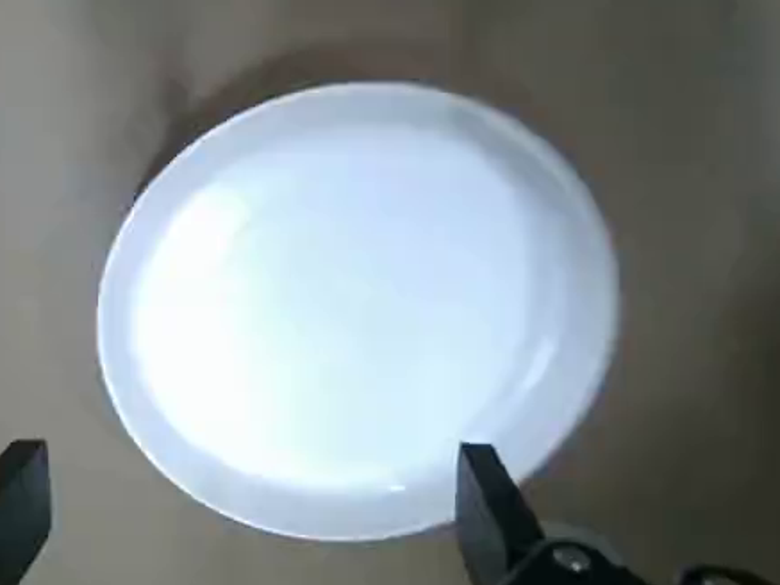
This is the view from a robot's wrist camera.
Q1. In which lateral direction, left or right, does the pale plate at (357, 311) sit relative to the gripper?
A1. right

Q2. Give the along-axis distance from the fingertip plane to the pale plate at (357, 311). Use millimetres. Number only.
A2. 113

